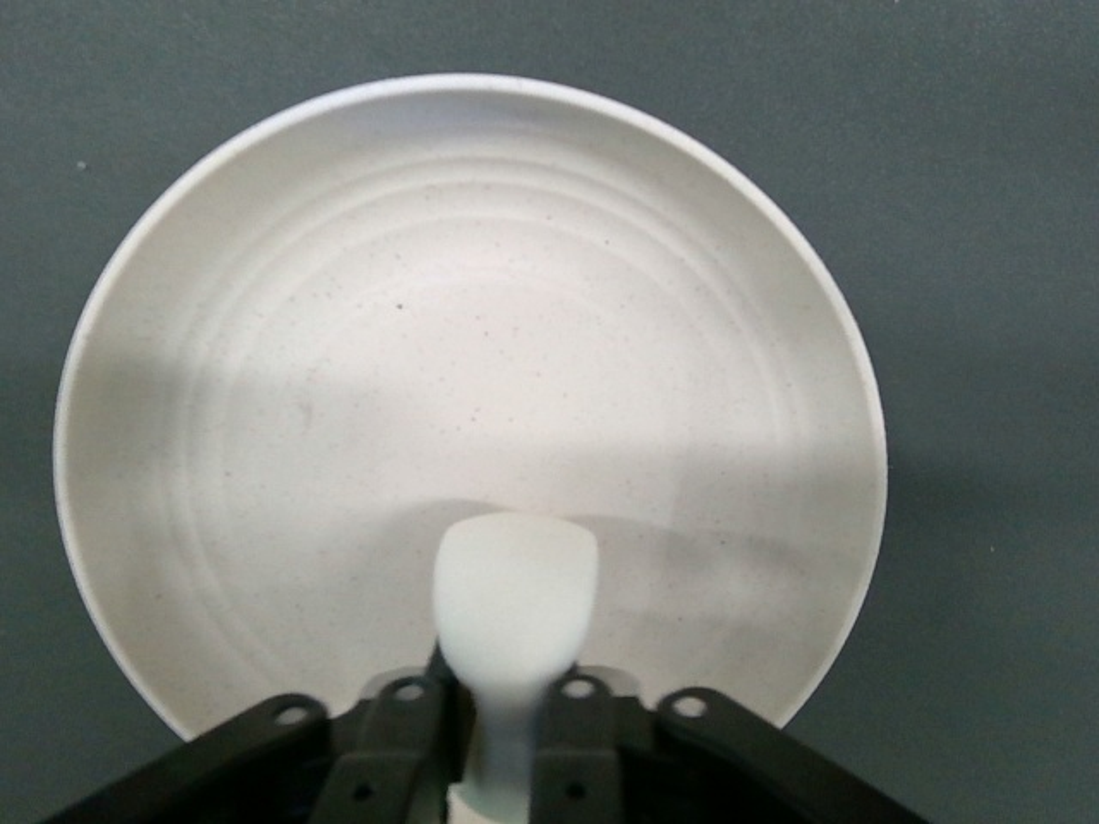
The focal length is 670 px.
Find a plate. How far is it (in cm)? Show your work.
Pixel: (440, 299)
Edges: (59, 411), (876, 394)
Size in the image = √((876 - 59)² + (411 - 394)²) = 817 px
Physical size ≈ 19.3 cm
Depth = focal length · physical size / size in the image = 670 · 19.3 / 817 = 15.8 cm
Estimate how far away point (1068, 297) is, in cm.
17.7
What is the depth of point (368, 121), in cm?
14.5
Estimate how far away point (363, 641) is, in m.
0.192
